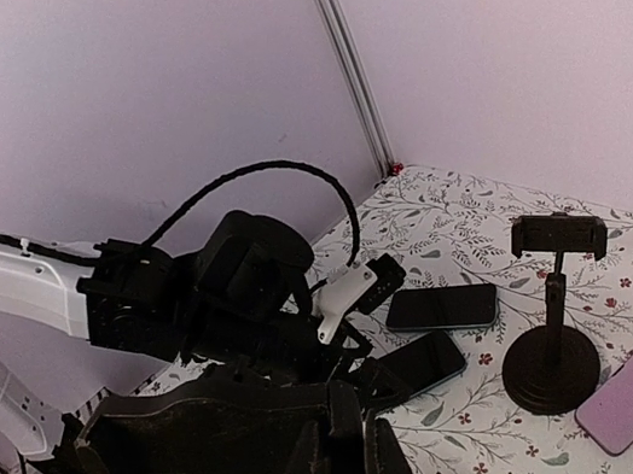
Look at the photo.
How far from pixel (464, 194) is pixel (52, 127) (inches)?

26.8

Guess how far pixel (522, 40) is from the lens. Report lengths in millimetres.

481

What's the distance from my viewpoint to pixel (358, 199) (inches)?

35.1

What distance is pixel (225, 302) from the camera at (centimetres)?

28.6

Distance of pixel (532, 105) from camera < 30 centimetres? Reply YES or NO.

NO.

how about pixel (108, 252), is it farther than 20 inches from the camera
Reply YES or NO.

NO.

